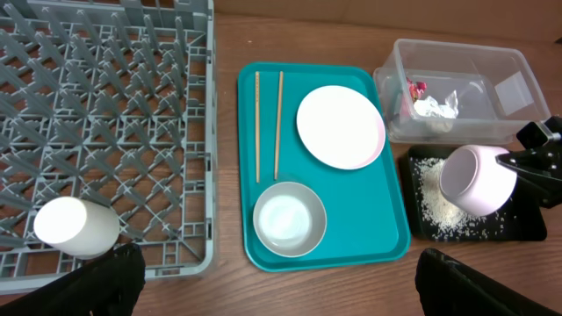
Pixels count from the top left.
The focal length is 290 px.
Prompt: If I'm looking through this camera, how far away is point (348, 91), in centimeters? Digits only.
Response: 60.6

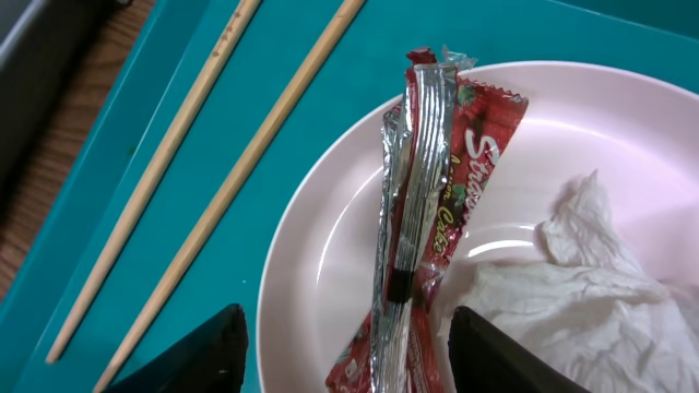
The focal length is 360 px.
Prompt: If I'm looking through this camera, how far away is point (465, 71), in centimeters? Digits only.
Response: 12.6

